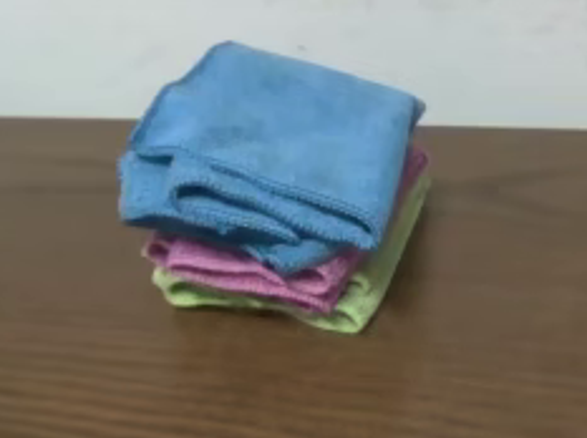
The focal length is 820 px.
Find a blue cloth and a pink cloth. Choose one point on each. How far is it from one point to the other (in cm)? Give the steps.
Blue cloth: at (263, 162), depth: about 37.8 cm
Pink cloth: at (222, 268), depth: about 39.6 cm
Difference across the image: about 5.3 cm
Depth difference = 39.6 - 37.8 = 1.8 cm
Distance = sqrt(difference across the image^2 + depth difference^2) = sqrt(5.3^2 + 1.8^2) = 5.6 cm
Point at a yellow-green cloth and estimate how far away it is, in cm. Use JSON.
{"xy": [369, 283], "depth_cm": 41.2}
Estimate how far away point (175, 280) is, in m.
0.420
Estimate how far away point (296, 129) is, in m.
0.407
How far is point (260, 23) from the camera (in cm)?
64.4
